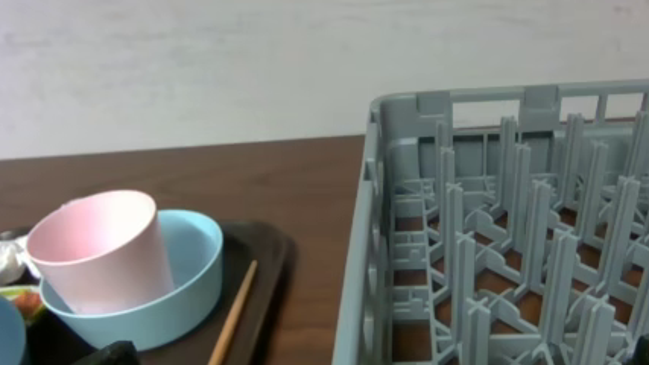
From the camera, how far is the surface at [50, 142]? 67 cm
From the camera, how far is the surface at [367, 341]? 21 cm
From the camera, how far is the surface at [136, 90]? 63 cm
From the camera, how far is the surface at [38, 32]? 61 cm
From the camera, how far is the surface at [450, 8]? 54 cm
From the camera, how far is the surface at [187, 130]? 64 cm
